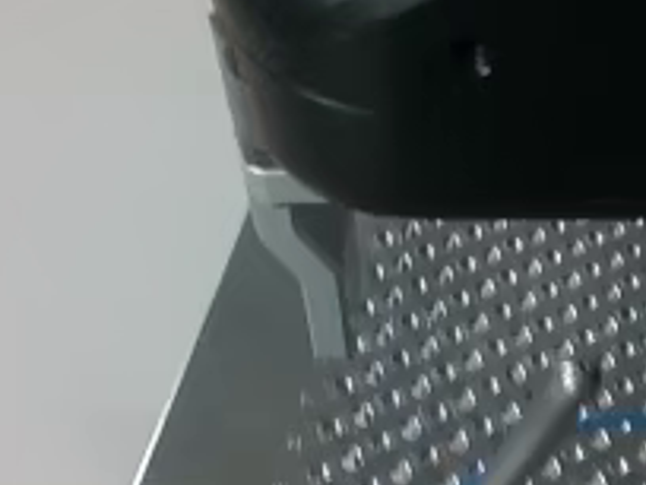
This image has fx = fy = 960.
(1) What depth does the camera see the surface at (492, 356) at?
Solution: 41.1 cm, roughly.
(2) what is distance of the surface at (264, 473) to the camera
Solution: The depth is 36.4 cm.
(3) the camera and the surface at (207, 445) less than 90 cm apart? Yes or no?
Solution: yes
(4) Report the point-to-point distance between the surface at (482, 432) and the surface at (368, 353).
Solution: Close to 5.8 cm.
(5) What's farther from the viewpoint: the surface at (137, 115) or the surface at (482, 432)?
Solution: The surface at (137, 115), by depth.
(6) How far off is the surface at (61, 23) from whoever took this picture?
Solution: 49.9 cm from the camera.
(7) Now find how far the surface at (264, 473) is from the surface at (61, 23).
Solution: The distance is about 25.7 cm.
(8) Distance from the surface at (207, 445) to the surface at (492, 356)?
Solution: The distance is about 12.7 cm.
